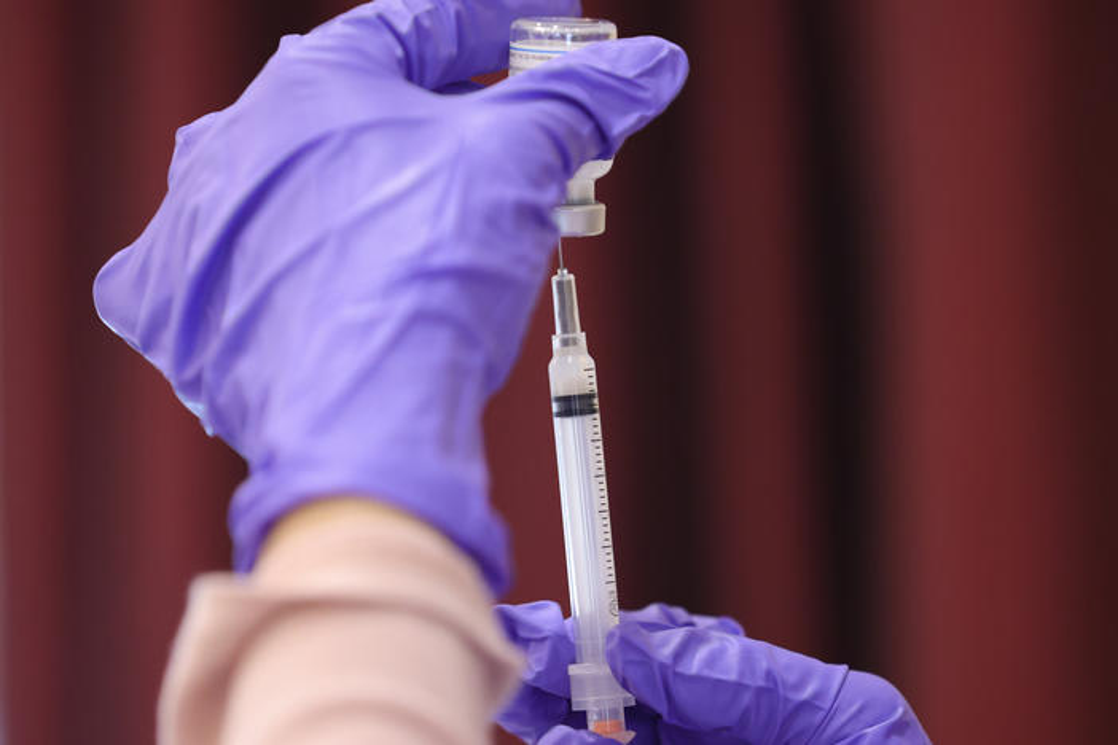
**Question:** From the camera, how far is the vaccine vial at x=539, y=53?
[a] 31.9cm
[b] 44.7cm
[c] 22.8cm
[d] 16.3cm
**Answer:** a

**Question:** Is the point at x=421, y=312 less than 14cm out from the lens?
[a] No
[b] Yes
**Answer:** a

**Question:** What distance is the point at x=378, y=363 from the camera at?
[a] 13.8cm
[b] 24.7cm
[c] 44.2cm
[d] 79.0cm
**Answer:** b

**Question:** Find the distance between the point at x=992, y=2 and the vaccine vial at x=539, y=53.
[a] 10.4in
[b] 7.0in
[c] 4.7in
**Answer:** b

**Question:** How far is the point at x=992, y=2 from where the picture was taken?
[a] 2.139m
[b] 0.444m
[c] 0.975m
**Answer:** b

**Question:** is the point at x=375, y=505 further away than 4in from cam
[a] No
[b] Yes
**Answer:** b

